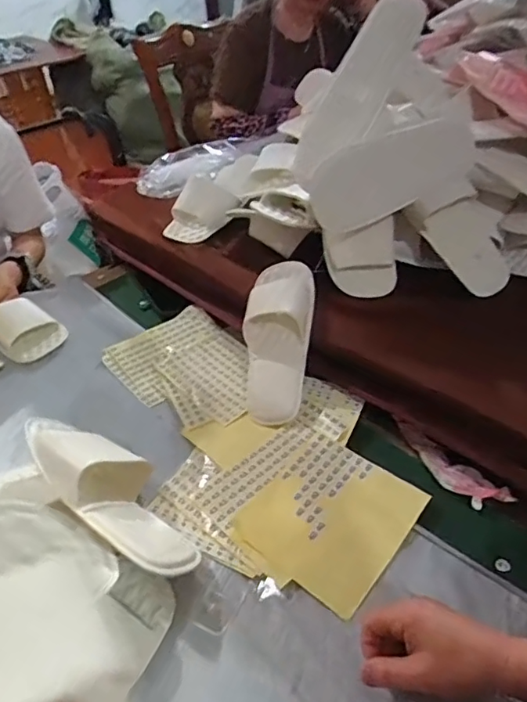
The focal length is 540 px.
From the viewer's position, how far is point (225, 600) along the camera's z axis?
54.5 cm

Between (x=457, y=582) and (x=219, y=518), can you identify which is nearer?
(x=457, y=582)

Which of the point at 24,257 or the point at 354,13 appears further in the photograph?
the point at 354,13

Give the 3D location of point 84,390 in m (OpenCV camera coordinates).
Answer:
(-0.256, 0.056, 0.779)

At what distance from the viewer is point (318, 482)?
630 mm

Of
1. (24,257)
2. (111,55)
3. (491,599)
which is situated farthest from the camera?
(111,55)

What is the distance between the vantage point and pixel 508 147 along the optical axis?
74.8 cm

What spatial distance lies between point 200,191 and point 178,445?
1.462 feet

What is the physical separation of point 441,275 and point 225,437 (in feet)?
1.25

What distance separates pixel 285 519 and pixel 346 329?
0.25 metres

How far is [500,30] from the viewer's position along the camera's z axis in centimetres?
100.5

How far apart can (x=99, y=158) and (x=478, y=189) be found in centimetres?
119.3

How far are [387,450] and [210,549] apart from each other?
258 mm

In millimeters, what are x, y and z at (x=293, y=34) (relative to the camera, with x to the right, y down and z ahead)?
(77, -816, 1369)

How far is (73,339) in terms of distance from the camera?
892 mm

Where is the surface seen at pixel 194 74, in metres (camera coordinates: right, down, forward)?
(-0.218, -0.877, 1.701)

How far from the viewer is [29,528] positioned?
1.113ft

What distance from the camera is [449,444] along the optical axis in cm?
61.6

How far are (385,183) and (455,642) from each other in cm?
59.5

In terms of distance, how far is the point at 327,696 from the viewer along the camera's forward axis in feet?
1.53

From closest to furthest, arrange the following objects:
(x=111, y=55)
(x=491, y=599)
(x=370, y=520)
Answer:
(x=491, y=599) → (x=370, y=520) → (x=111, y=55)

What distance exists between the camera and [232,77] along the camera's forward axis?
1.48 metres

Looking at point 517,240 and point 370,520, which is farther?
point 517,240
